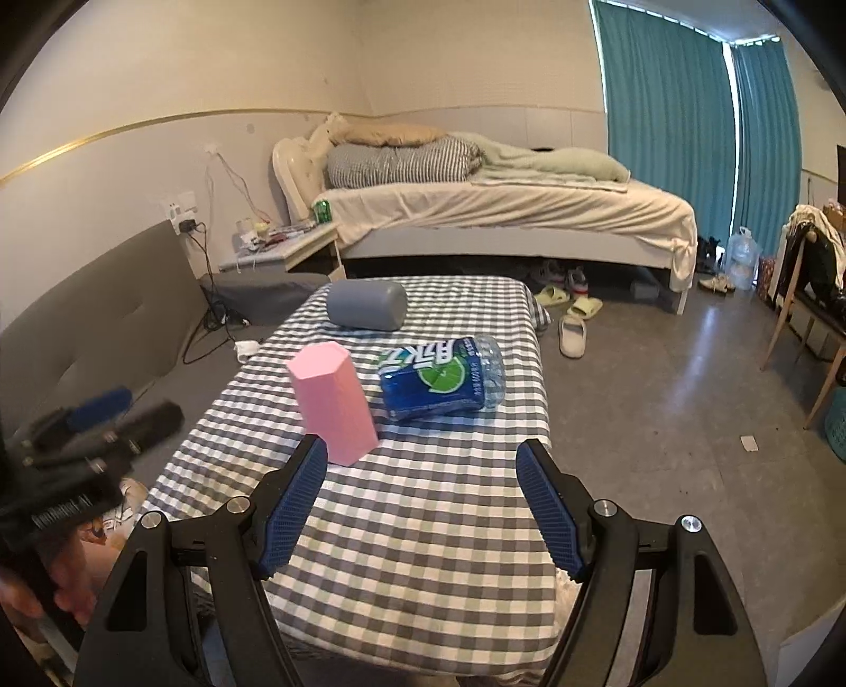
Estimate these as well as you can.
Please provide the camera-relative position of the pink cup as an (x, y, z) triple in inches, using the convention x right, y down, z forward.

(-2.7, 1.5, 9.7)

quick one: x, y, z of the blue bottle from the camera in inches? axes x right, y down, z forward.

(0.7, 0.8, 11.0)

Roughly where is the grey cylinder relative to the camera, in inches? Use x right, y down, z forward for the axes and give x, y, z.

(-2.9, -2.7, 17.1)

